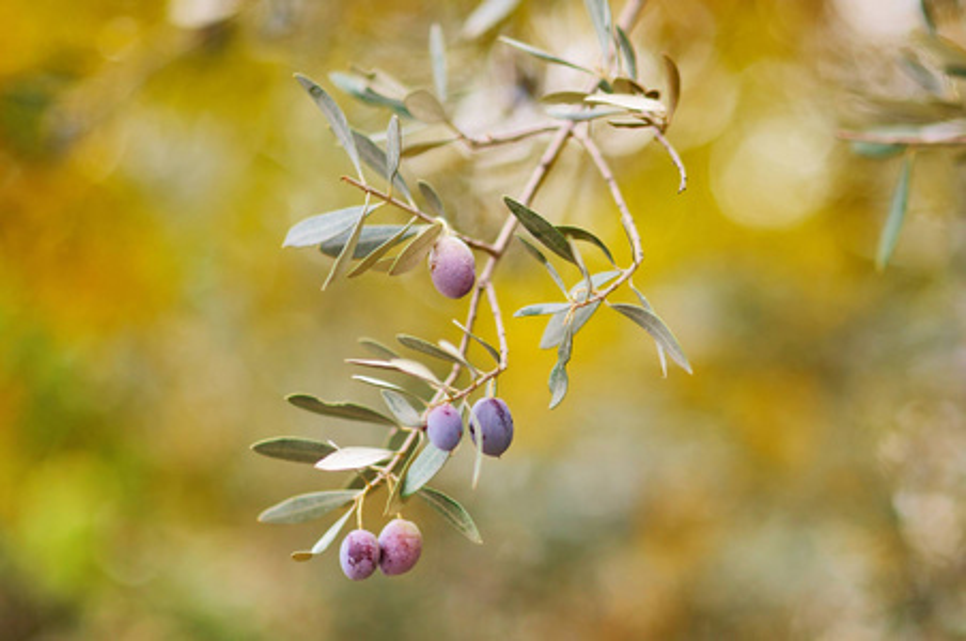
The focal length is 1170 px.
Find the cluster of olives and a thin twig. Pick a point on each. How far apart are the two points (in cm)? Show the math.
Cluster of olives: pixel (481, 419), depth ≈ 34.2 cm
Thin twig: pixel (415, 212), depth ≈ 34.8 cm
Gap in the image plane ≈ 6.4 cm
Depth gap = 34.8 − 34.2 = 0.6 cm
Total distance = √(gap in the image plane² + depth gap²) = √(6.4² + 0.6²) = 6.4 cm
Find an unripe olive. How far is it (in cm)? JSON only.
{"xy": [452, 268], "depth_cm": 33.9}
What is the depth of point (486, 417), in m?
0.342
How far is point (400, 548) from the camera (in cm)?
35.5
